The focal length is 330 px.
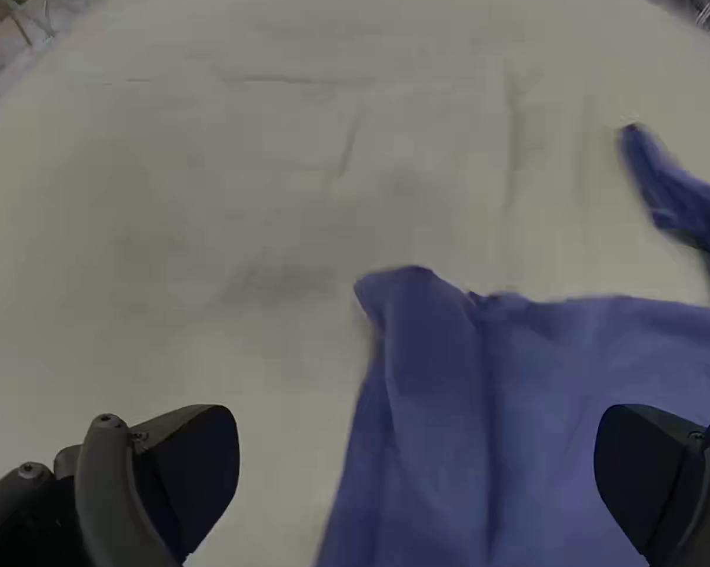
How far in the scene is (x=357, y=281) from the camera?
174mm

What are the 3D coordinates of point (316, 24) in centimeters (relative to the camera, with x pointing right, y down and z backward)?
(-5.3, -26.8, -28.1)

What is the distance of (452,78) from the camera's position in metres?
0.241

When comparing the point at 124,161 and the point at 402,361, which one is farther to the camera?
the point at 124,161

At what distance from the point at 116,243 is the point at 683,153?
512mm

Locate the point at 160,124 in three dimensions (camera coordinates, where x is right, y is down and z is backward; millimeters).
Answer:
(-167, -124, -231)

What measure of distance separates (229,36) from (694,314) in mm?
488

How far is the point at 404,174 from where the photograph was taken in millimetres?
201

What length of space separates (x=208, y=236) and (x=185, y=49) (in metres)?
0.255

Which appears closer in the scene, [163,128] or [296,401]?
[296,401]

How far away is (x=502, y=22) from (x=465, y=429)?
0.427 m

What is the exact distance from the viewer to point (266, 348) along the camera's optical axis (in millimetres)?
165

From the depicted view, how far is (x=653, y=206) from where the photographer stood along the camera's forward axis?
0.614 feet

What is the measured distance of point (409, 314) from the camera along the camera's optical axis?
160mm

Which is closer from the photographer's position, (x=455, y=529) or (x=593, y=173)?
(x=455, y=529)

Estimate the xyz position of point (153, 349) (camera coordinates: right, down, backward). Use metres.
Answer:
(-0.113, 0.039, -0.167)

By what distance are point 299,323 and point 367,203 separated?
8.0 cm

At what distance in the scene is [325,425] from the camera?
0.493 ft

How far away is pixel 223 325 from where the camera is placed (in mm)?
170

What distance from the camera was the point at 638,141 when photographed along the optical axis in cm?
20.1

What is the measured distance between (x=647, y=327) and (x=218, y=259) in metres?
0.263
